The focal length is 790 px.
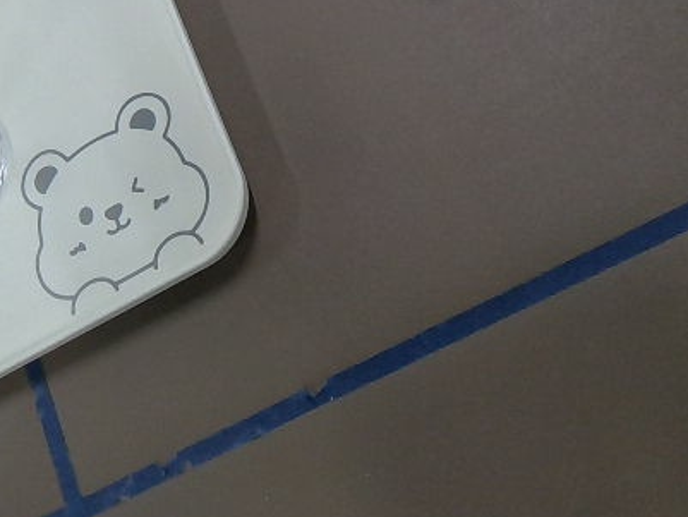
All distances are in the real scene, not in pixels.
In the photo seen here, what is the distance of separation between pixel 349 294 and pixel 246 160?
8.5 centimetres

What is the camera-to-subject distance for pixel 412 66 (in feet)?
1.18

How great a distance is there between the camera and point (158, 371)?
379 mm

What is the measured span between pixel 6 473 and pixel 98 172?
155mm

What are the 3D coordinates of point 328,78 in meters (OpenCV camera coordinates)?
(-0.007, -0.086, 0.374)

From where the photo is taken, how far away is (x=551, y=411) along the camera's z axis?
0.32 m

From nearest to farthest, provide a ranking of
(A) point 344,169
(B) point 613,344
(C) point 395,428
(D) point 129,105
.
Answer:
(B) point 613,344 → (C) point 395,428 → (A) point 344,169 → (D) point 129,105

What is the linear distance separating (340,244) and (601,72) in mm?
135

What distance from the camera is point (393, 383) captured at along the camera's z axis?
342 mm

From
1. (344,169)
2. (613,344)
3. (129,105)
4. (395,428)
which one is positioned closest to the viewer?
(613,344)

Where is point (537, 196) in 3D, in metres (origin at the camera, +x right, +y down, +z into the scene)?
(0.082, -0.026, 0.333)

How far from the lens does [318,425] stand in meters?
0.35

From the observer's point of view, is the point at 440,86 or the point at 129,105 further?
the point at 129,105

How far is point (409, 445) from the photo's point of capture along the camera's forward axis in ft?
1.10

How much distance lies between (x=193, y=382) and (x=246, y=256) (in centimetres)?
6.3

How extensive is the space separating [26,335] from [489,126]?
0.824 feet

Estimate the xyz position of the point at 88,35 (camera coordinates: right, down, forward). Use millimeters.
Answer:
(-138, -120, 422)

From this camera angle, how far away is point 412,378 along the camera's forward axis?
1.113 ft

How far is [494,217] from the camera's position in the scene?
0.34 meters

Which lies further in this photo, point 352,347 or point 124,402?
point 124,402

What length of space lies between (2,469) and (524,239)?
0.907 ft

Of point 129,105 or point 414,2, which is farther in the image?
point 129,105

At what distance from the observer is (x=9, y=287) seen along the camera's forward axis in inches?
16.25
